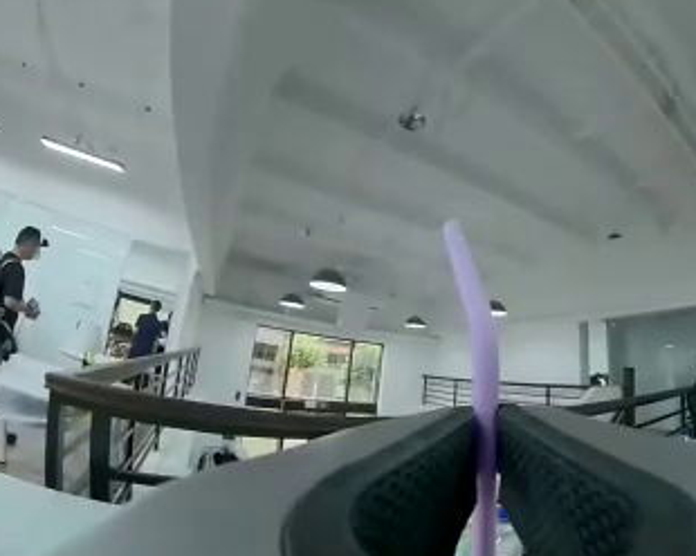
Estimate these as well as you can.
Query: Looking at this photo, what's the depth of the spot at pixel x=555, y=158?
Result: The spot at pixel x=555, y=158 sits about 10.6 ft away.
Query: Camera-to-spot at pixel x=587, y=214 range?
Result: 13.7 ft, roughly.
Query: Quick one: depth of the spot at pixel x=582, y=243?
Result: Roughly 16.5 ft from the viewpoint.
Query: Depth estimate for the spot at pixel x=292, y=135, please.
Result: The depth is 13.6 ft.
